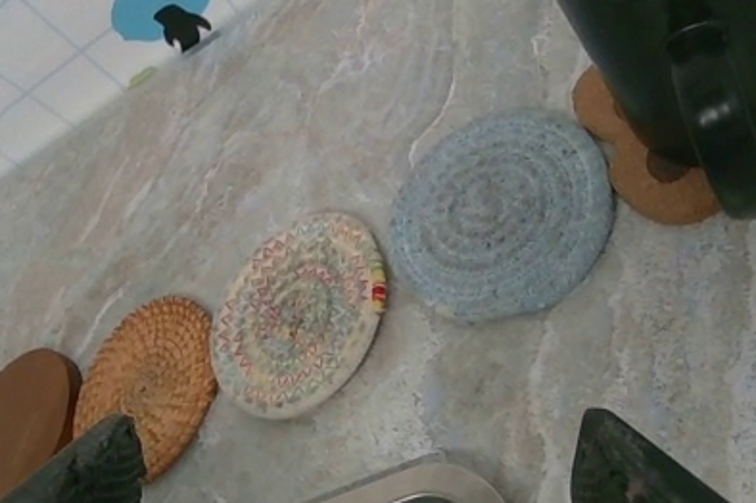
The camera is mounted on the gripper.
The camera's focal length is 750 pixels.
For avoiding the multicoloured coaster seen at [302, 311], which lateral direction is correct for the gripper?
right
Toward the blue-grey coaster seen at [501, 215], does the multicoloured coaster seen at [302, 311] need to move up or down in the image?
up
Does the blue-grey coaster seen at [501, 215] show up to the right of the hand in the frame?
yes
